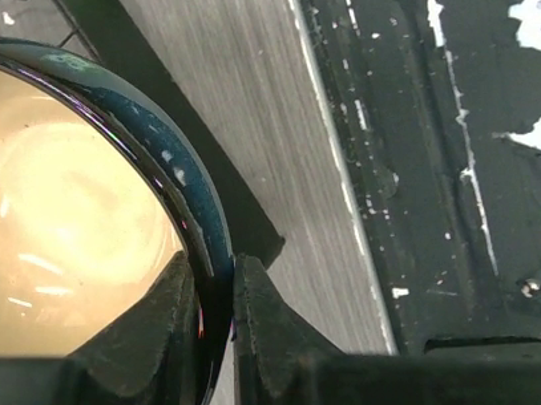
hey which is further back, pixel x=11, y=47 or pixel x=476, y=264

pixel x=476, y=264

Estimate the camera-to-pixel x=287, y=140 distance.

roughly 33.8 cm

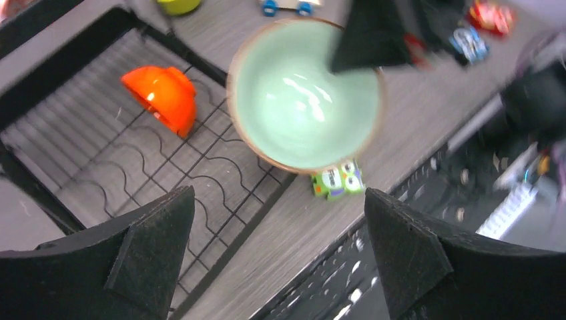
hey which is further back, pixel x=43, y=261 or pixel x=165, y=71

pixel x=165, y=71

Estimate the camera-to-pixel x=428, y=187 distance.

roughly 40.8 cm

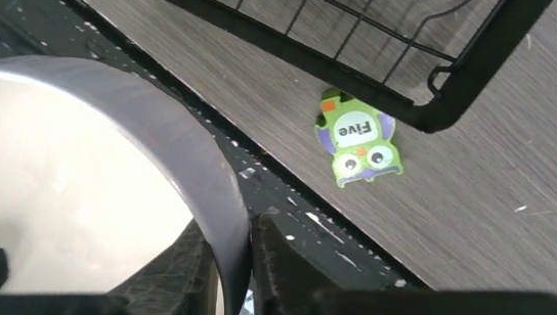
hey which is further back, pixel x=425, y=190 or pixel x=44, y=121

pixel x=425, y=190

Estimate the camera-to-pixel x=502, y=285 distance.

roughly 37.5 cm

